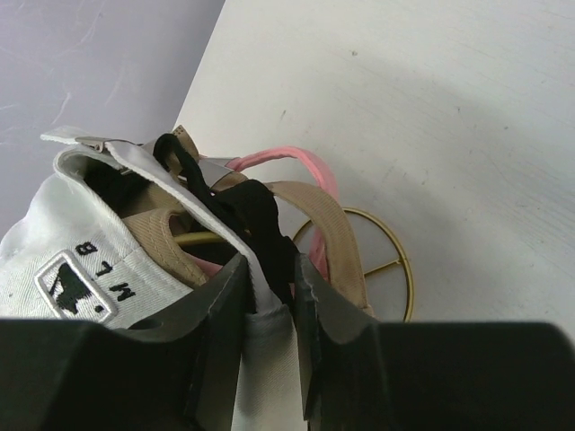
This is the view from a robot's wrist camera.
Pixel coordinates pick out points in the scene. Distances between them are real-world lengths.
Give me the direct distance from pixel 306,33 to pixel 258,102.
Around 9.6 cm.

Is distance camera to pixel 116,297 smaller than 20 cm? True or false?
True.

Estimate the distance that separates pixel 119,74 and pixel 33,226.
Around 47.3 cm.

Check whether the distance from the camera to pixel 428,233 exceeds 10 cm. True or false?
True.

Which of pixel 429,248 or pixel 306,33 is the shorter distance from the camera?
Pixel 429,248.

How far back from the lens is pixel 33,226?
Around 14.6 cm.

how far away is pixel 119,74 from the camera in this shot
Around 53.3 cm.

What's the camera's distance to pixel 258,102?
Around 42.9 cm.

